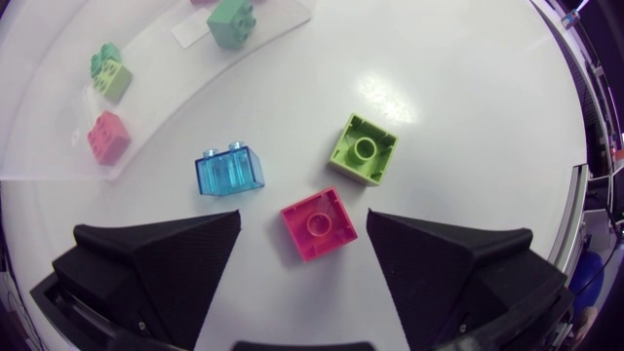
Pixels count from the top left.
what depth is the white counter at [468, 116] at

149 millimeters.

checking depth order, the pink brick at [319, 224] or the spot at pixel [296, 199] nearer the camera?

The pink brick at [319, 224].

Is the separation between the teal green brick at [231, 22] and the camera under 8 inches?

Yes.

